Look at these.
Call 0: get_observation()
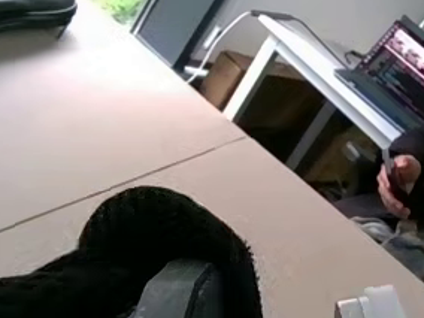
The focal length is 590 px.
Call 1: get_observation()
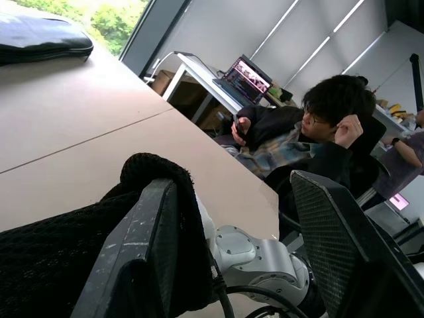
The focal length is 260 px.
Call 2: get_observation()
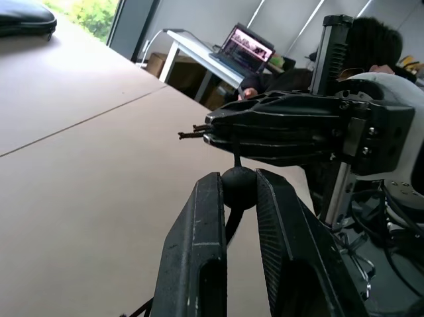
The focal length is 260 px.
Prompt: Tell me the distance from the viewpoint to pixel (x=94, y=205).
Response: around 0.245 m

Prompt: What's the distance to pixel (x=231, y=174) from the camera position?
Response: around 0.101 m

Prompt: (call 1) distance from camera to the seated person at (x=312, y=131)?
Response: around 1.089 m

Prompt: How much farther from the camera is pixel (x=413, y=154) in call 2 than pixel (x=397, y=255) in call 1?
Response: 0.083 m

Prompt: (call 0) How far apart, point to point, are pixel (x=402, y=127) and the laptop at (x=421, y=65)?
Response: around 0.292 m

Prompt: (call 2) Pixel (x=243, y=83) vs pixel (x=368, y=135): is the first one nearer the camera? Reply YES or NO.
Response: NO

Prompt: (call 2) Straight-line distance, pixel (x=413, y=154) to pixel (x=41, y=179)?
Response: around 0.279 m

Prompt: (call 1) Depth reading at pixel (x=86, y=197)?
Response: around 0.318 m

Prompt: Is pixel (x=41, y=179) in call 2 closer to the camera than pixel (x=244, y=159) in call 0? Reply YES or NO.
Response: YES

